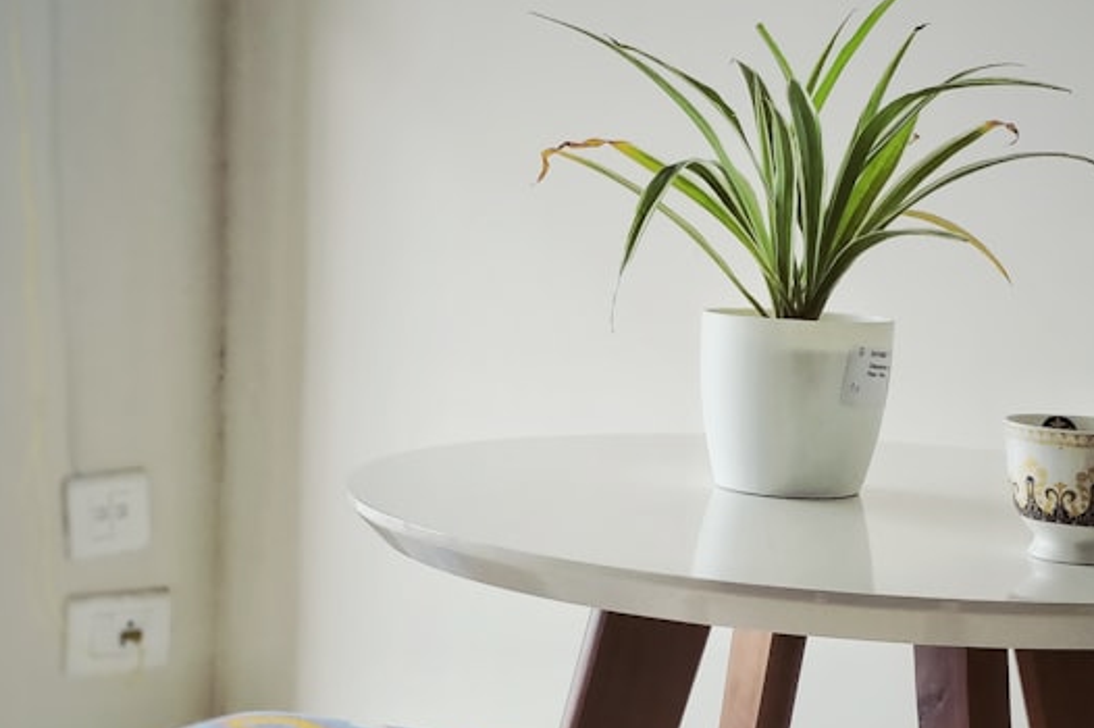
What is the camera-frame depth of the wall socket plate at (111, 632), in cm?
214.3
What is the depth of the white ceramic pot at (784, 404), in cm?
114.4
